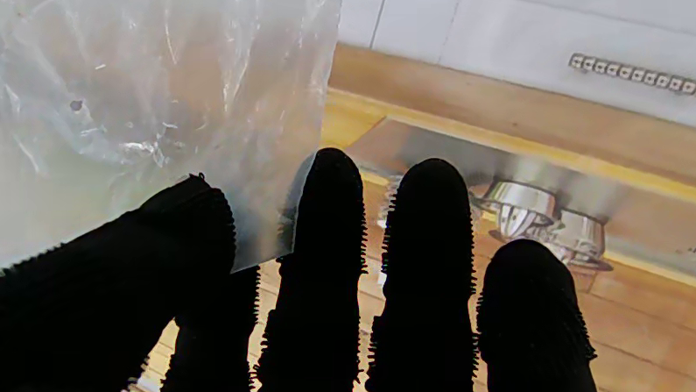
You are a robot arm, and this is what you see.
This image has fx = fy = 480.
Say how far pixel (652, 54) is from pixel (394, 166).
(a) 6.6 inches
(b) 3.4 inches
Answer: (a)
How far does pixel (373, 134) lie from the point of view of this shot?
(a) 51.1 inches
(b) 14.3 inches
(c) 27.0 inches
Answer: (b)
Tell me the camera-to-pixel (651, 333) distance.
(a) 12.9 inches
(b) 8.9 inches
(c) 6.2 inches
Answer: (a)
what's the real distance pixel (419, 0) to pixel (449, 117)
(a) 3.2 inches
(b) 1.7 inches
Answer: (a)
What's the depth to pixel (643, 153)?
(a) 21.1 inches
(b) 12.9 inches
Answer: (b)
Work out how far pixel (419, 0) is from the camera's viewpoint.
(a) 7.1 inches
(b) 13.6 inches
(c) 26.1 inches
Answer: (b)
